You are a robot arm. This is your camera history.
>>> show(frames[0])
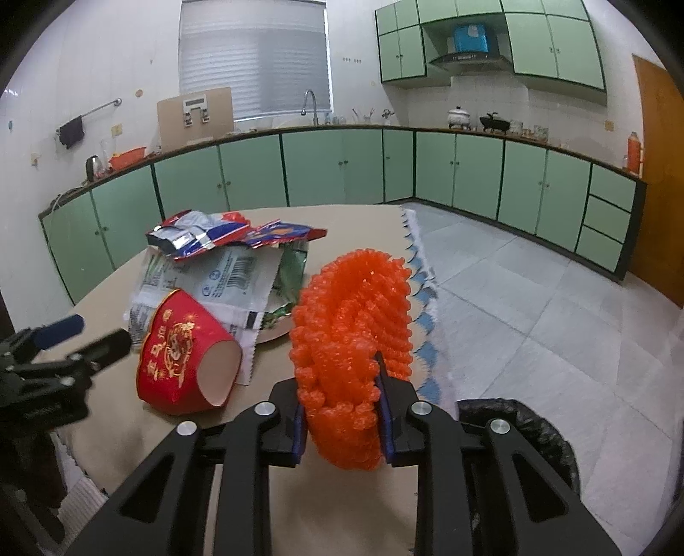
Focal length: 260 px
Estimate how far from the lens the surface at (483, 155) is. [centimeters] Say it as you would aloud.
One hundred seventy centimetres.
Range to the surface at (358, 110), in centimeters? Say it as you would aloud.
Two hundred twenty-five centimetres.
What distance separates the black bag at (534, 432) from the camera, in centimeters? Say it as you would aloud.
Twenty-nine centimetres.
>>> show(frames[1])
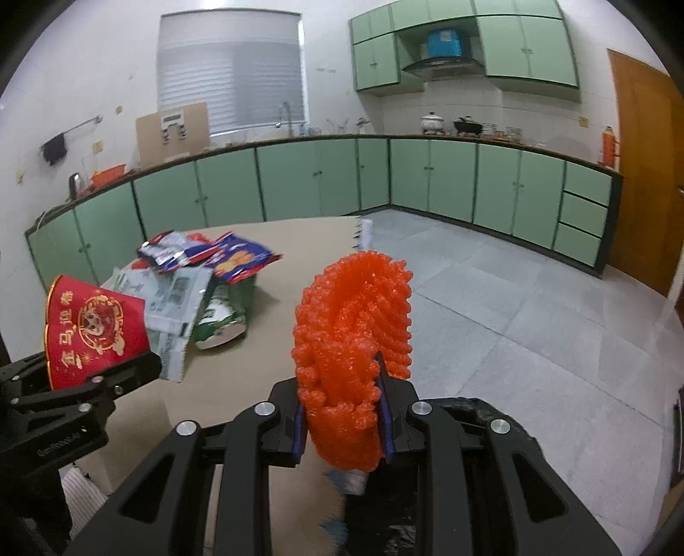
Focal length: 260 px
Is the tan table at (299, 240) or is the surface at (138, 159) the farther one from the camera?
The surface at (138, 159).
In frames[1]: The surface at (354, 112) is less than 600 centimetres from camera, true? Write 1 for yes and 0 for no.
1
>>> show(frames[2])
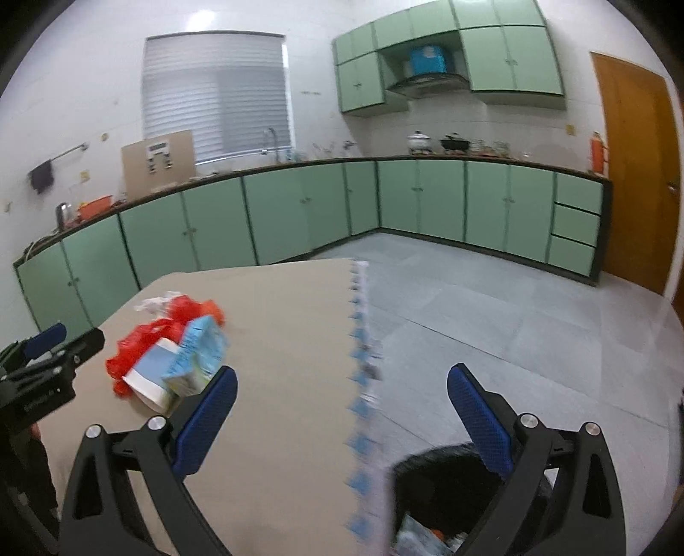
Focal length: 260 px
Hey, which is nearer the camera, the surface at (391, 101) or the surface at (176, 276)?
The surface at (176, 276).
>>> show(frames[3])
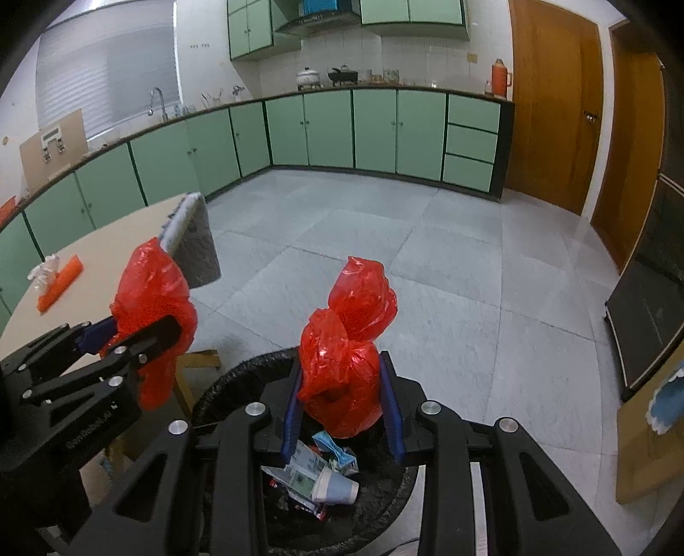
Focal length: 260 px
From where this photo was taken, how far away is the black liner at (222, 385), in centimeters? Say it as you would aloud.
Thirty-seven centimetres.
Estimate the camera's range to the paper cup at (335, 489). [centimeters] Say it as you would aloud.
Thirty-eight centimetres.
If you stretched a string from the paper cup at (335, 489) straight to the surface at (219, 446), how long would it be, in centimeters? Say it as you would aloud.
Forty-five centimetres.
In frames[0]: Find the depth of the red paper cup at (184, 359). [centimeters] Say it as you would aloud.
Fourteen centimetres.
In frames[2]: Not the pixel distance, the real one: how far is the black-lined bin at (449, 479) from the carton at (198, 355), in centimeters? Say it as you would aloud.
Forty-four centimetres.
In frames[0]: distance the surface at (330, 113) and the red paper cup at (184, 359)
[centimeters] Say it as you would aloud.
Two hundred sixty-six centimetres.
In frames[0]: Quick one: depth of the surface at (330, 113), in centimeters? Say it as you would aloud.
Two hundred thirteen centimetres.
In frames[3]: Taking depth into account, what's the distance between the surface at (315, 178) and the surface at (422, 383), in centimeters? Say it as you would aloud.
One hundred eighty-six centimetres.
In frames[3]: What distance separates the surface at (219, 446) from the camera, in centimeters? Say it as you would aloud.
Six centimetres.
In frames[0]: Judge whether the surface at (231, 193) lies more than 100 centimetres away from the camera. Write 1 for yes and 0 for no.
1
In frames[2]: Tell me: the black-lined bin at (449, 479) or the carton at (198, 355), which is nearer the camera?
The carton.
